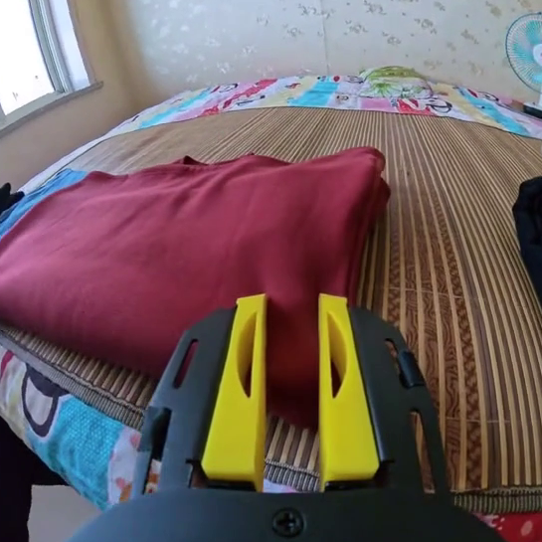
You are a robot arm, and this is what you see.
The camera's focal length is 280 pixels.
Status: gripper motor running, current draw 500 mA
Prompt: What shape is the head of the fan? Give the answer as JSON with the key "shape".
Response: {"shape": "round"}

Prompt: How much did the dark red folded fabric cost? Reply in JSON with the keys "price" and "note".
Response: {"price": null, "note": "The photo can't show what the fabric cost."}

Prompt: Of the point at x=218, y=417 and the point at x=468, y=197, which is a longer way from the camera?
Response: The point at x=468, y=197, it's more distant.

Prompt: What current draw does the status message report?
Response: 500 mA

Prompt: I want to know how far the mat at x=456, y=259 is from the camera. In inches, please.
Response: The depth is 9.1 inches.

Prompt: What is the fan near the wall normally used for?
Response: It is normally used to blow air around and keep people cool.

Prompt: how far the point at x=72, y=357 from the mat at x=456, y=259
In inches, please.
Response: Best guess: 14.4 inches.

